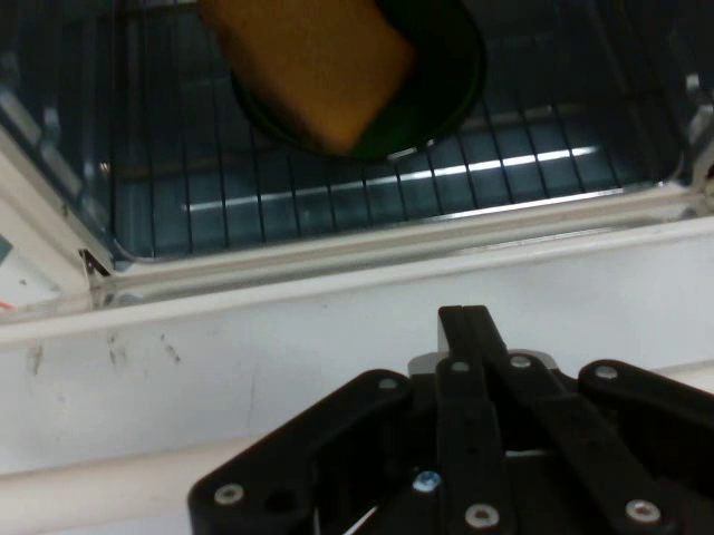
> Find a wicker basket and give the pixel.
wicker basket not visible
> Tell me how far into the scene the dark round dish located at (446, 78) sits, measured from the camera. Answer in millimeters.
436 mm
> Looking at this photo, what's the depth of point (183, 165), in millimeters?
486 mm
